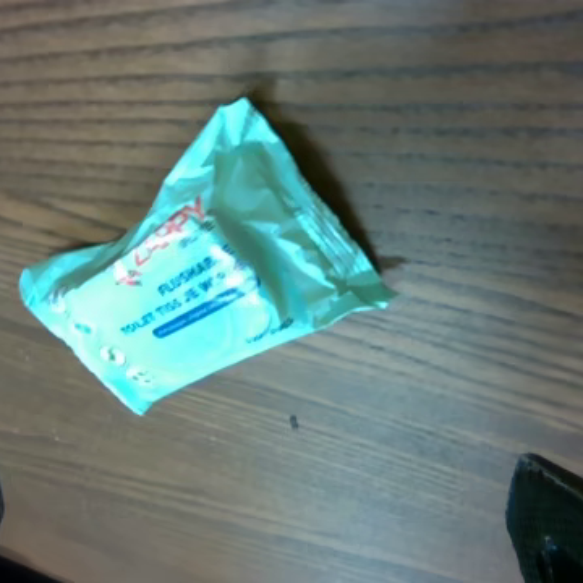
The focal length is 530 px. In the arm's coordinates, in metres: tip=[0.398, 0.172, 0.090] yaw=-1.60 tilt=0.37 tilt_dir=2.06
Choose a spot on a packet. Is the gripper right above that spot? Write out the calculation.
Packet: at (240, 269)
Spot straight below the gripper: (344, 249)
Gap right in the picture ≈ -0.027 m
Gap up in the picture ≈ -0.001 m
Picture right, in the arm's axes = (cos(yaw), sin(yaw)) = (cos(-1.60), sin(-1.60)) = (-0.029, -1.000)
Picture up, in the arm's axes = (-sin(yaw), cos(yaw)) = (1.000, -0.029)
Move = gap right · picture right + gap up · picture up = -0.027 · (-0.029, -1.000) + (-0.001) · (1.000, -0.029) = (0.000, 0.027) m
New position = tip + move = (0.398, 0.172) + (0.000, 0.027) = (0.398, 0.199) m
Distance to move = √(0.000² + 0.027²) = 0.027 m
Lined up (within 0.02 m)? 0.027 ≥ 0.02, so no
